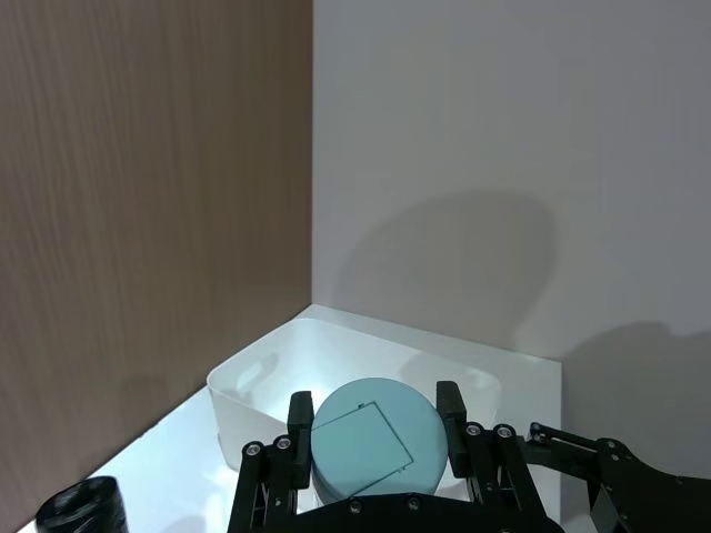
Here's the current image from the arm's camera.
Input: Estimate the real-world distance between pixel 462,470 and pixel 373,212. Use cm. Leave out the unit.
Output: 67.8
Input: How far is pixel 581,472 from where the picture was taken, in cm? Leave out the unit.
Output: 24.9
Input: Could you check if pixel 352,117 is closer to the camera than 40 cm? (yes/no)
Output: No
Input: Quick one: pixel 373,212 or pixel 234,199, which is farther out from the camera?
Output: pixel 373,212
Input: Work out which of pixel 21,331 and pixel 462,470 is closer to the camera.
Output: pixel 462,470
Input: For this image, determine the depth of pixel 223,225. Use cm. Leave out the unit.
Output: 63.8
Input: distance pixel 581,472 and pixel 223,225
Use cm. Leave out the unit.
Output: 53.4
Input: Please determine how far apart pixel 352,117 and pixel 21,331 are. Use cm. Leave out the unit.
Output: 57.4
